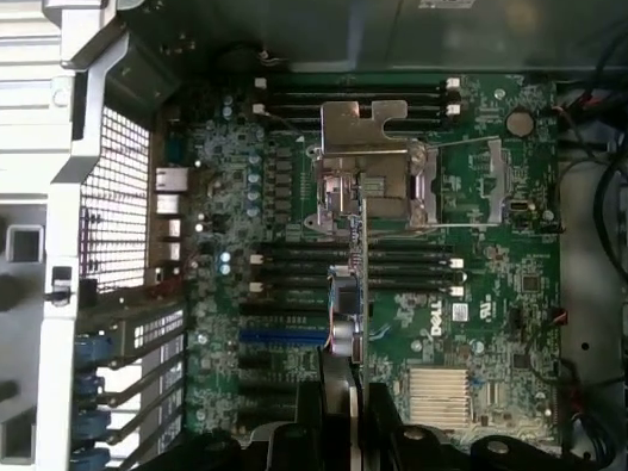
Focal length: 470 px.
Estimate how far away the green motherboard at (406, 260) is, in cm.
36.2
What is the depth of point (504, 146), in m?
0.363
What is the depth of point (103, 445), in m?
0.247
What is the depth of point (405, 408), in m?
0.354
